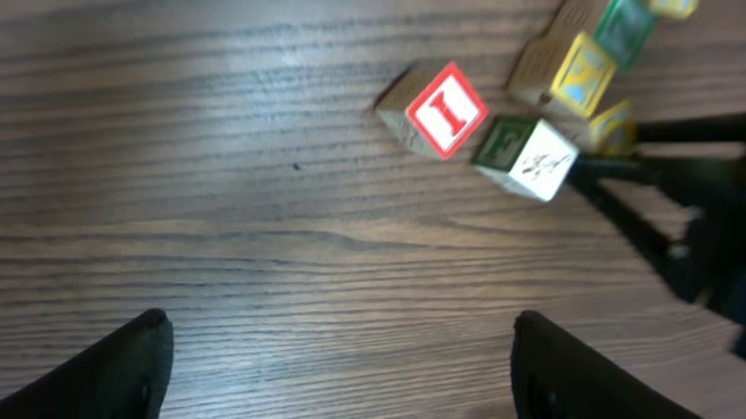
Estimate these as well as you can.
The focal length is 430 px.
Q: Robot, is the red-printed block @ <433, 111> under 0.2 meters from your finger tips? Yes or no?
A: yes
